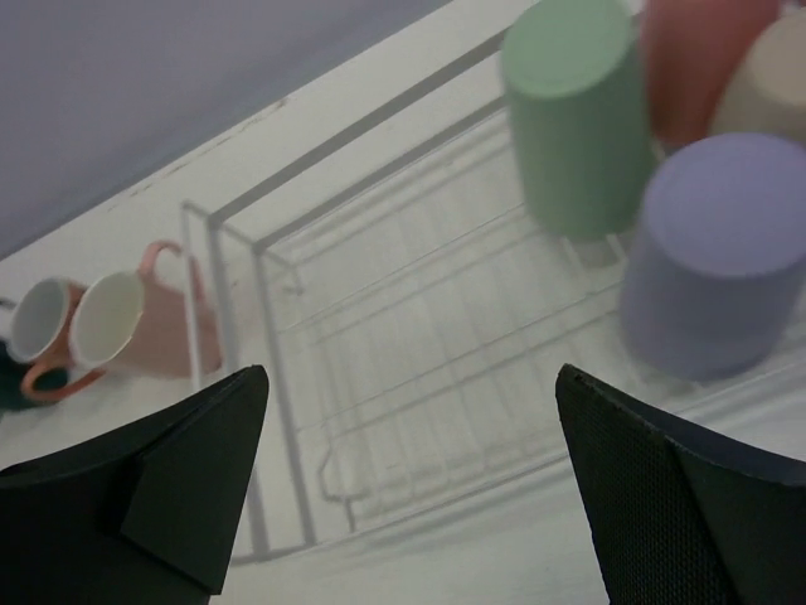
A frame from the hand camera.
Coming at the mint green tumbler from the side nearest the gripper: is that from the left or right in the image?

Left

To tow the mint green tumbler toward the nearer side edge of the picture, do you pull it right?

Yes

